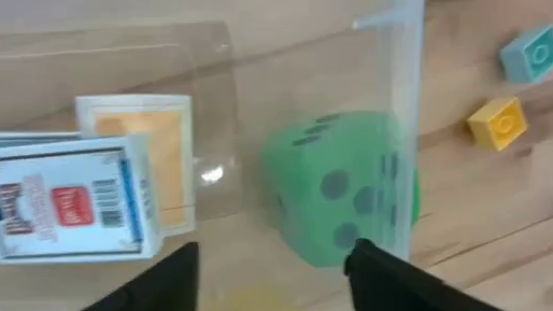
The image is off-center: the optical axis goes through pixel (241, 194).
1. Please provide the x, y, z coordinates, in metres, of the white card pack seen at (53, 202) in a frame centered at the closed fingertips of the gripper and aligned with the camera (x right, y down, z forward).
[-0.111, -0.014, 0.076]
